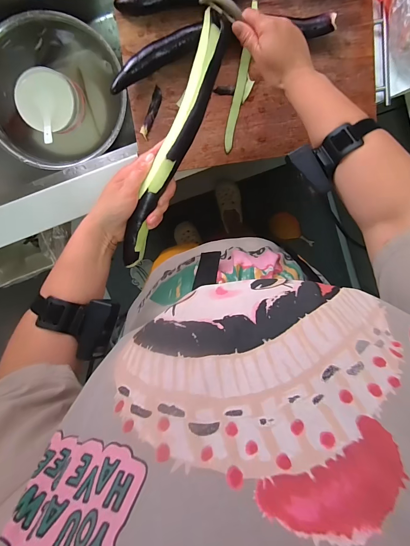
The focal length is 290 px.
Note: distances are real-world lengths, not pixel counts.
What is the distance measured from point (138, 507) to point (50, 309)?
247 millimetres

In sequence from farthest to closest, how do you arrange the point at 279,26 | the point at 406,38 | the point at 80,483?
the point at 406,38, the point at 279,26, the point at 80,483

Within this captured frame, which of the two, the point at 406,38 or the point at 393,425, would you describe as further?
the point at 406,38

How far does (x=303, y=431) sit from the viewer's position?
202mm

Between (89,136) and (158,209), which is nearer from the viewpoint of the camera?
(158,209)

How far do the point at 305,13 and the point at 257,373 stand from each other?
64.6 centimetres

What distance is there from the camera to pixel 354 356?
8.57 inches

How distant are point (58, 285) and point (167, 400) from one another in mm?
227

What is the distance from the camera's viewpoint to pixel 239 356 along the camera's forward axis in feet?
0.81

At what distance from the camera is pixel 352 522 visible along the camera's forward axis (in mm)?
168

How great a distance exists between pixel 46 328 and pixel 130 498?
235 millimetres

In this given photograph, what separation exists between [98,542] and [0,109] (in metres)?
0.80

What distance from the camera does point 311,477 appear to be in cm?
18.5

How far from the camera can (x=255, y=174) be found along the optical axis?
1.36 metres

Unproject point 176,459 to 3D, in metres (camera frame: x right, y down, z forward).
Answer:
(-0.017, 0.112, 0.205)

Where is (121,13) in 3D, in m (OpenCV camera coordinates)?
(-0.157, -0.488, 0.468)

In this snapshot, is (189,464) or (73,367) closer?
(189,464)

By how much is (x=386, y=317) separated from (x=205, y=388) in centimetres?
16.1

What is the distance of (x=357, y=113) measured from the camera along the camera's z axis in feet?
1.06

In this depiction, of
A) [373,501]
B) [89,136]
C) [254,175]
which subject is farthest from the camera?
[254,175]

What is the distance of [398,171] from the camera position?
29.6cm

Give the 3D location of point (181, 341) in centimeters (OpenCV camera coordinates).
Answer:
(-1.9, 5.5, 26.6)

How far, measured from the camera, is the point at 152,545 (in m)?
0.18
